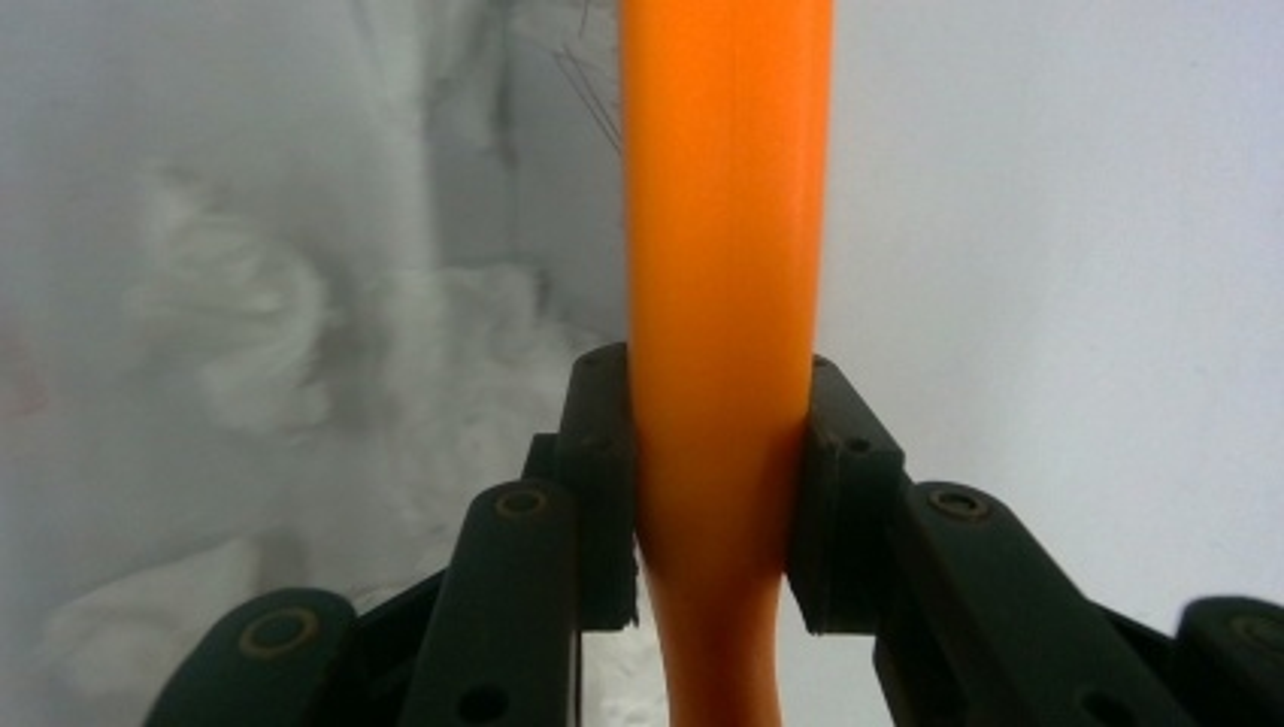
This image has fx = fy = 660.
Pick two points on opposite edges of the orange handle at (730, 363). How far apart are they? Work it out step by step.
Actual span ≈ 2.2 cm
Edge pixels: (631, 363), (810, 363)
Apparent span = 810 − 631 = 179 px
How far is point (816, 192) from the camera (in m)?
0.076
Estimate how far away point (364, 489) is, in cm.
13.5
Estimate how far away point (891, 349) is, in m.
0.166
